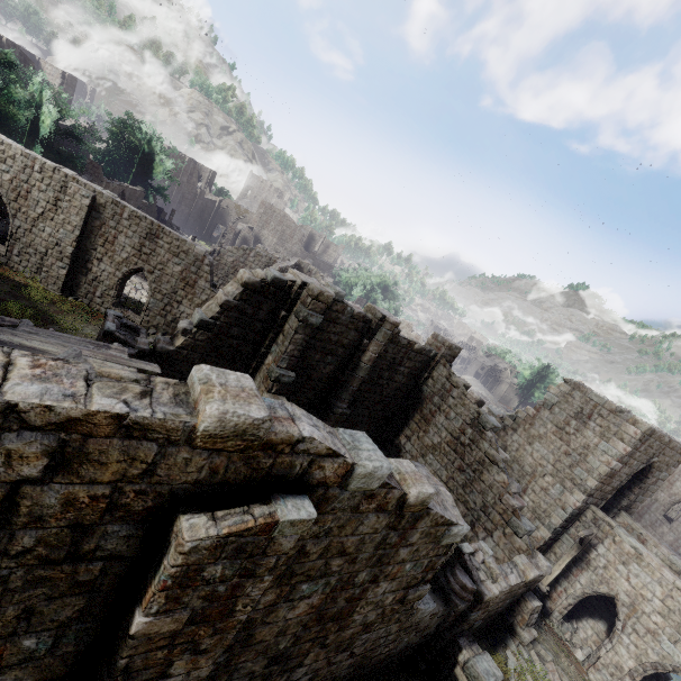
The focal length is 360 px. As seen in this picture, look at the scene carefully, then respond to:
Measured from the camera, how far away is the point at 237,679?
5857 millimetres

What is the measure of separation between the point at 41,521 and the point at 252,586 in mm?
2194

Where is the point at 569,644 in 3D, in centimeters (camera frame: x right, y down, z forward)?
(1041, 1383, 1603)

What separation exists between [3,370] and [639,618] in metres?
21.8

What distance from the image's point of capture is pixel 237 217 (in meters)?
77.7

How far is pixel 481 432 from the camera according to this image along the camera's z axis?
16.2 meters

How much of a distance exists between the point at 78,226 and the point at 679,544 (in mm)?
58603

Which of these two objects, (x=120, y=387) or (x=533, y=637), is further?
(x=533, y=637)

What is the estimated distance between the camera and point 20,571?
9.68 ft

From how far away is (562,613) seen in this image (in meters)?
16.5

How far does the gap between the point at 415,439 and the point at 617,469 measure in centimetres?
903

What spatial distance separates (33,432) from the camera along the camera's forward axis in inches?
96.9

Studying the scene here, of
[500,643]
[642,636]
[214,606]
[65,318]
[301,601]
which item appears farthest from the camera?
[65,318]

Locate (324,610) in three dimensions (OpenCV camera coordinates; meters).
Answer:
(-0.28, 4.66, 6.10)

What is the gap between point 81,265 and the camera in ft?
69.3

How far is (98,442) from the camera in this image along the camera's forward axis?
2.71m

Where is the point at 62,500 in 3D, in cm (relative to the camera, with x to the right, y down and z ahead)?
(-218, 126, 281)

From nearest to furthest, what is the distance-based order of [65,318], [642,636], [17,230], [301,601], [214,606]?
[214,606] → [301,601] → [642,636] → [65,318] → [17,230]

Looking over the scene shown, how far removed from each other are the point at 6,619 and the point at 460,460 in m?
16.3

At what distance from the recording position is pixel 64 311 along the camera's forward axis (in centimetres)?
1971

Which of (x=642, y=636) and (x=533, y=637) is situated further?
(x=642, y=636)

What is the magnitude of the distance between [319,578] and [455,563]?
22.5 ft

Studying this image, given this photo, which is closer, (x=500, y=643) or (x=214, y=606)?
(x=214, y=606)
